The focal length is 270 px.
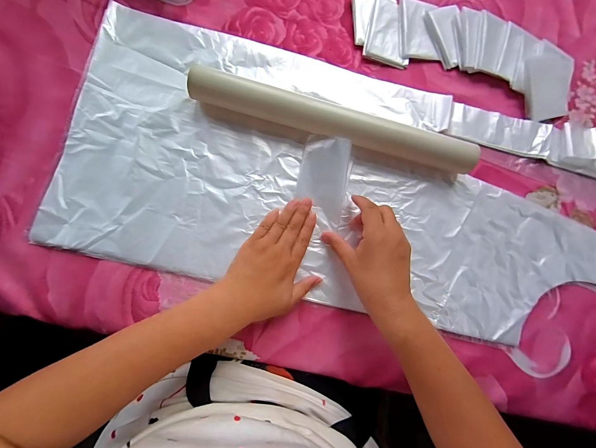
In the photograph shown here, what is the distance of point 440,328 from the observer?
336 mm

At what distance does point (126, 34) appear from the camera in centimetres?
33.7

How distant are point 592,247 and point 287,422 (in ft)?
1.464

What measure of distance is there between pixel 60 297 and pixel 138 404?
0.152m

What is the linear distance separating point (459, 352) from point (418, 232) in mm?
158

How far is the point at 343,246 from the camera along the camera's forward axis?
313 mm

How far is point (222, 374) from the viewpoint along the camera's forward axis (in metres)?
0.302

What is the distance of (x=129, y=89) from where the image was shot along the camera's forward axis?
333mm

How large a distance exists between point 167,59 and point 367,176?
0.295 meters

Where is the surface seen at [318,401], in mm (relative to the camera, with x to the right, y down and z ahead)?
(24, 204, 309)

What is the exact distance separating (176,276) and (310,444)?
0.220 m

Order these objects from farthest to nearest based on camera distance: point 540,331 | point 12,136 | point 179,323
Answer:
point 540,331 > point 12,136 > point 179,323

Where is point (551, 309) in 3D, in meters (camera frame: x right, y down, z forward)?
(0.332, 0.112, 0.352)

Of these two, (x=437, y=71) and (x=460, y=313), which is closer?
(x=460, y=313)

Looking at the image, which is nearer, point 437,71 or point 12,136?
point 12,136

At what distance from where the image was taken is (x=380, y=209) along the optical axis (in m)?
0.306

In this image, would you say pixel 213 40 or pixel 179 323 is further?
pixel 213 40

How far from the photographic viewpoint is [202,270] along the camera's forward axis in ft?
1.044

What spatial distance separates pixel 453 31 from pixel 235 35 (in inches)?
11.75

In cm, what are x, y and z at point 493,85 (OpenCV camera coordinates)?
(27.7, -19.6, 38.0)

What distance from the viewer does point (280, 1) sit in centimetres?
36.8

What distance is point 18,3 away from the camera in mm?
326

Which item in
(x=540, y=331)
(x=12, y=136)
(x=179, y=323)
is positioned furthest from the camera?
(x=540, y=331)
